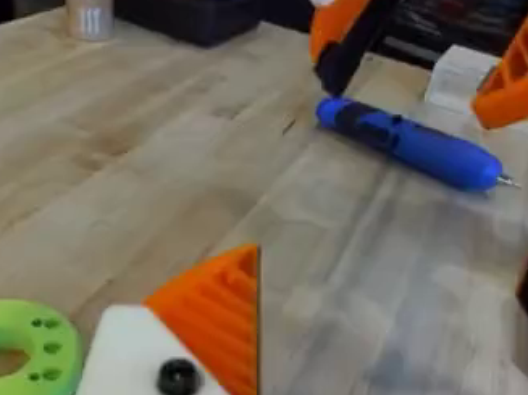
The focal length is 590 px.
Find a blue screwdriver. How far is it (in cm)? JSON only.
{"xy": [452, 158], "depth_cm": 57.3}
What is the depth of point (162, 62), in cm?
73.7
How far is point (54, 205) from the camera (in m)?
0.464
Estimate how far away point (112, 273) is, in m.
0.411
